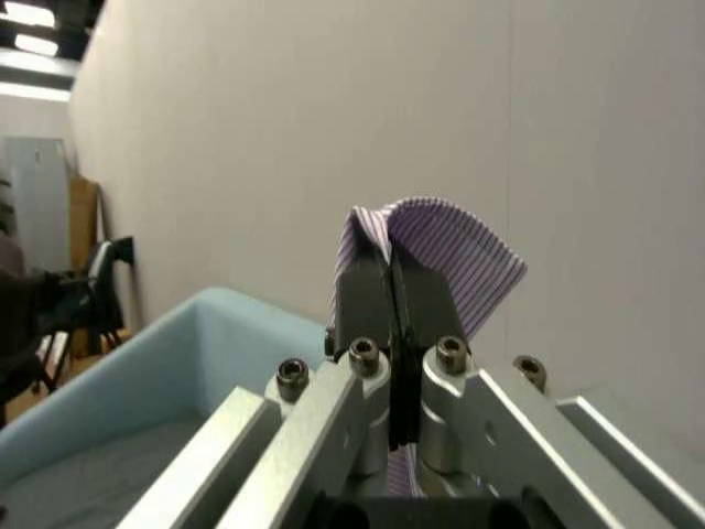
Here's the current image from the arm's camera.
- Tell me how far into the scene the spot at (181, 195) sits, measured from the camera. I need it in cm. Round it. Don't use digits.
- One hundred seventy-one centimetres.
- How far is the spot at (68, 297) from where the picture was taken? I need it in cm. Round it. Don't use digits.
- Two hundred twenty-nine centimetres.
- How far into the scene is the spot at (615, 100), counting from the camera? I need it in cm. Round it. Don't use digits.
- Forty-six centimetres.
